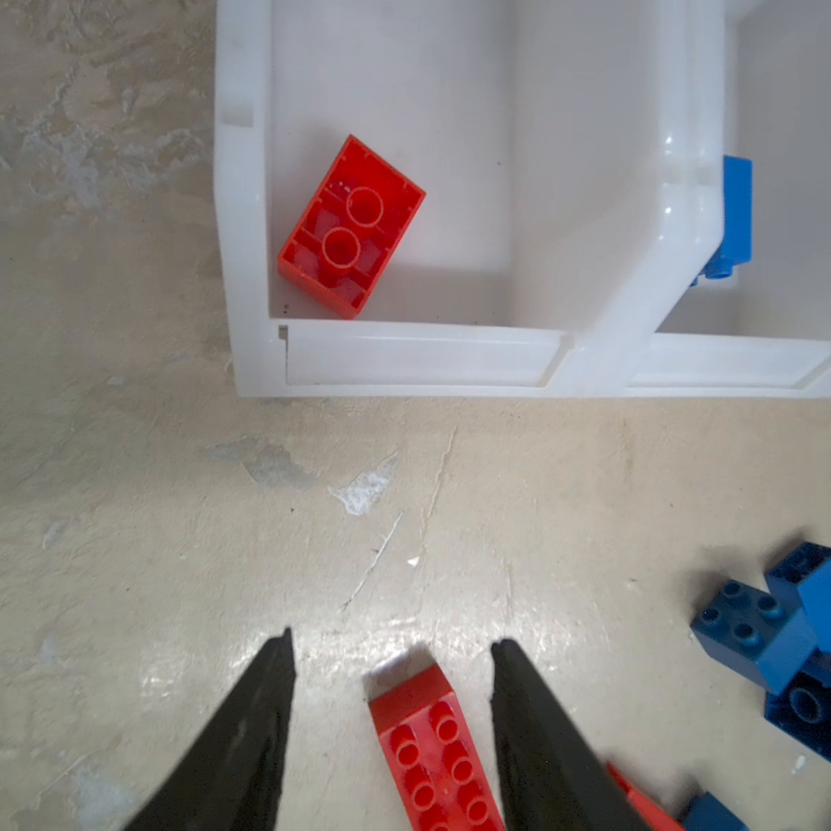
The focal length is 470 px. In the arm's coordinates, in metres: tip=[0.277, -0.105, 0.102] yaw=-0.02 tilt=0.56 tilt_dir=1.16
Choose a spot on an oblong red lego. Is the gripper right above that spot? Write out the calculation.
Oblong red lego: pixel (437, 748)
Going straight down, the gripper lands at: (338, 556)
Gap right in the image ≈ 0.035 m
Gap up in the image ≈ -0.064 m
Image right, in the arm's axes = (cos(yaw), sin(yaw)) = (cos(-0.02), sin(-0.02)) = (1.000, -0.020)
Image up, in the arm's axes = (-sin(yaw), cos(yaw)) = (0.020, 1.000)
Move = gap right · image right + gap up · image up = 0.035 · (1.000, -0.020) + (-0.064) · (0.020, 1.000) = (0.034, -0.065) m
Goal = tip + move = (0.277, -0.105) + (0.034, -0.065) = (0.311, -0.170) m
Length of the move = √(0.034² + (-0.065)²) = 0.073 m
Lined up (within 0.02 m)? 0.073 ≥ 0.02, so no
